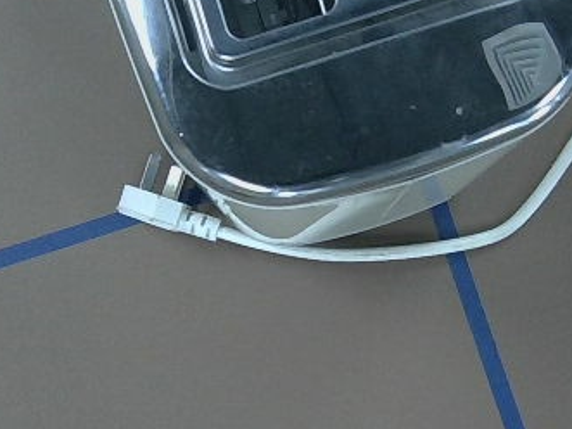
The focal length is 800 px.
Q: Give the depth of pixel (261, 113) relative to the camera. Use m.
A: 0.259 metres
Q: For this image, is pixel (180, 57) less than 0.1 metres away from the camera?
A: No
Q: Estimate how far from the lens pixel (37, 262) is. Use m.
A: 0.441 metres
